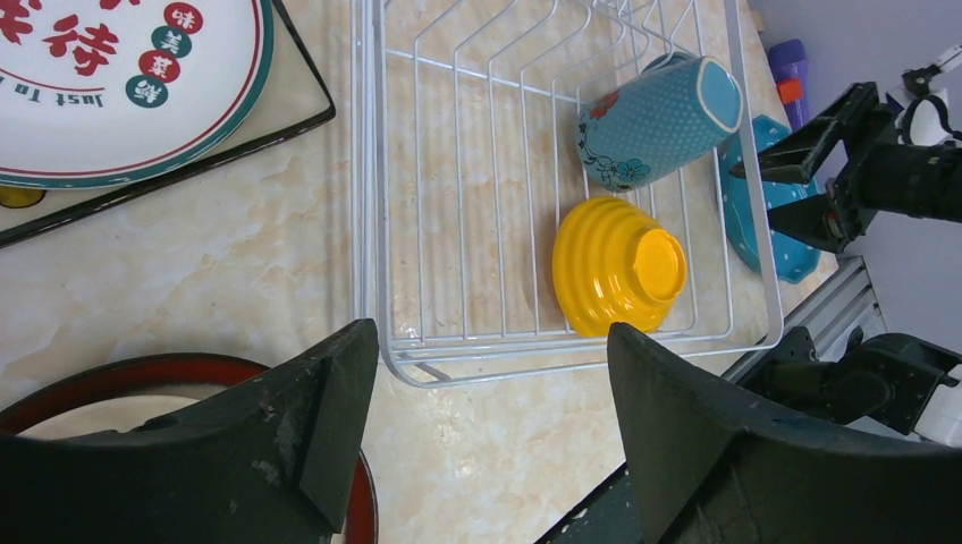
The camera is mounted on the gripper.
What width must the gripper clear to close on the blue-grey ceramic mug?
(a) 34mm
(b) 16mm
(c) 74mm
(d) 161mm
c
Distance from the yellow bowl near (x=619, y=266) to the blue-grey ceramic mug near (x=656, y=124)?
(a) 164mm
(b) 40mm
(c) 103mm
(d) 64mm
c
